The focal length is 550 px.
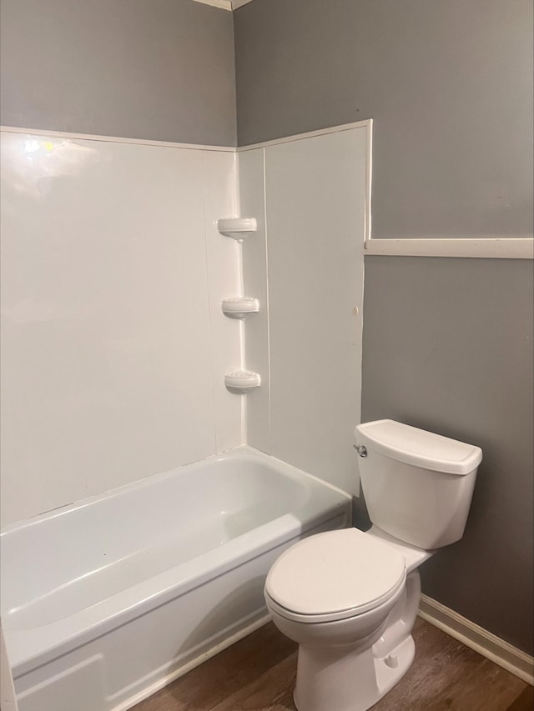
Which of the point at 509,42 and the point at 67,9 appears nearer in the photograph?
the point at 509,42

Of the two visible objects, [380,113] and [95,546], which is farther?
[95,546]

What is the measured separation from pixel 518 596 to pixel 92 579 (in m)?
1.47

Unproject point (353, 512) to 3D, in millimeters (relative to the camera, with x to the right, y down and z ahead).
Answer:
(331, 602, 2113)

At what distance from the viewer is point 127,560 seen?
2143 millimetres

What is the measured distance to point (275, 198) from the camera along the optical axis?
2.18 meters

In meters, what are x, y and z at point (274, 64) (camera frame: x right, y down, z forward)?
(0.03, -1.10, 2.08)

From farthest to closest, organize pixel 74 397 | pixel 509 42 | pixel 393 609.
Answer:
pixel 74 397
pixel 393 609
pixel 509 42

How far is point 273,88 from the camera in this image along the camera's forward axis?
6.92ft

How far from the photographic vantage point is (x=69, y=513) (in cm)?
206

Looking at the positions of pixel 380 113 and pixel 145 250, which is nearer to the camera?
pixel 380 113

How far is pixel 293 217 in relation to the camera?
212 centimetres

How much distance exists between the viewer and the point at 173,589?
1.63 metres

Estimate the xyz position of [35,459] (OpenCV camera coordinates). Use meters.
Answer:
(-0.84, 0.38, 2.00)

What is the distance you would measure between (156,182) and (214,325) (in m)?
0.64

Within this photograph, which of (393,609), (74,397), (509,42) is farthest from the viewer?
(74,397)

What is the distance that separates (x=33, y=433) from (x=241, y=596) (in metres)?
0.93

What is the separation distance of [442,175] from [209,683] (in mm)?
1693

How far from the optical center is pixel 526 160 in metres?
1.43

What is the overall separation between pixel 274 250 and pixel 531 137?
106cm

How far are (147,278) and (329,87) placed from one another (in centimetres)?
96

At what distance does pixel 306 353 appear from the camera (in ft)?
7.17

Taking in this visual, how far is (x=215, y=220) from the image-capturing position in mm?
2332
